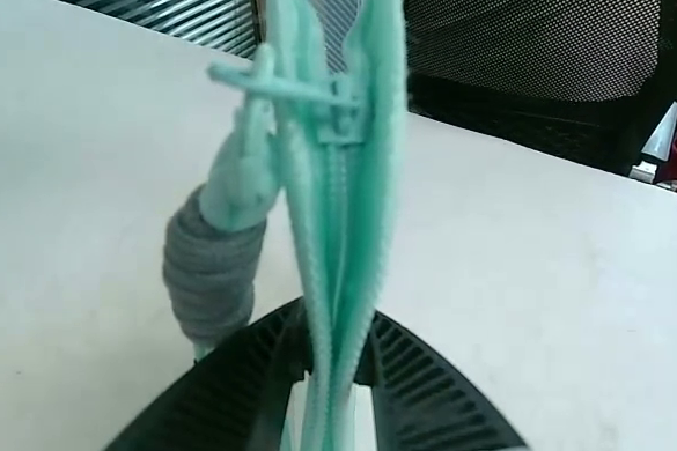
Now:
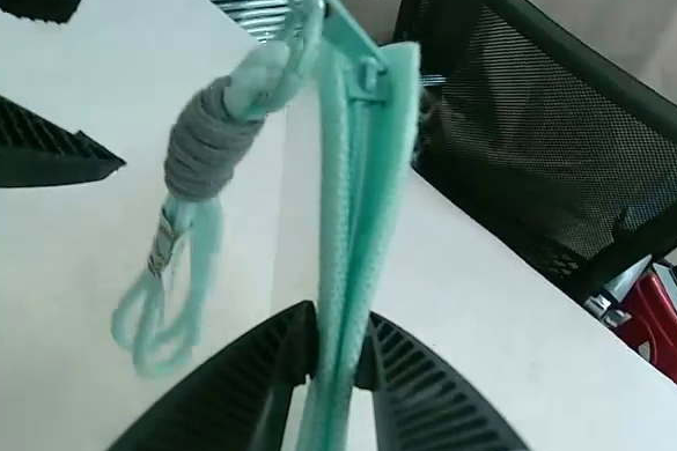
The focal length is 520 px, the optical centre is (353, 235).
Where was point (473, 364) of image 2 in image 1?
[543, 276]
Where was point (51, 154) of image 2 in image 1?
moved
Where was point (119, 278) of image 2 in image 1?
[100, 320]
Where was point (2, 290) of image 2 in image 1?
out of view
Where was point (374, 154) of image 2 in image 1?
moved
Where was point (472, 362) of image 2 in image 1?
[541, 274]
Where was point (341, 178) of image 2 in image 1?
moved
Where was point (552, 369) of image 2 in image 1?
[637, 250]
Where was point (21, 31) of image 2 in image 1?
out of view
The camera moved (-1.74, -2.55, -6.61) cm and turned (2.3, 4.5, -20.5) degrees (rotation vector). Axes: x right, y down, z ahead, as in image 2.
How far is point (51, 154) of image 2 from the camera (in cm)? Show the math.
Match in image 1: it moved, so can't triangulate
Estimated depth: about 14.8 cm
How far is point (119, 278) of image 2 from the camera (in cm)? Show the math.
Match in image 1: (100, 320)
Lens distortion: small
With the camera's turn undone = (100, 320) rotated by (-2.3, -4.5, 20.5) degrees = (29, 239)
Disparity in x = 29 - 119 = -90 px
Pixels from centre = 29 - 353 = -324 px
Depth = (focal length * move right - pixels from centre * move ahead) / disparity = (520 * (-1.74) - (-324) * (-6.61)) / (-90) = (-904.8 - 2141.64) / (-90) = -3046.44 / (-90) = 33.8 cm
